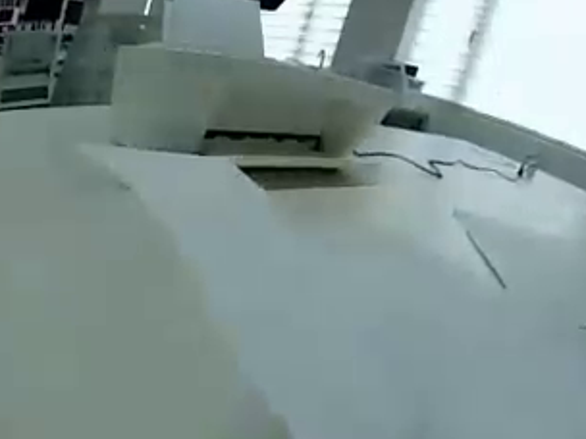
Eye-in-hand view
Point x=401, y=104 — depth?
2478 mm.

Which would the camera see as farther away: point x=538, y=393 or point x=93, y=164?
Point x=93, y=164.

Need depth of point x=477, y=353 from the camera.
241 mm.

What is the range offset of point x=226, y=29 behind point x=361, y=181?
134 mm.

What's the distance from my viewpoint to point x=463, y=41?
2461 mm.

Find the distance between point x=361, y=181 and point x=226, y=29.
431 mm.

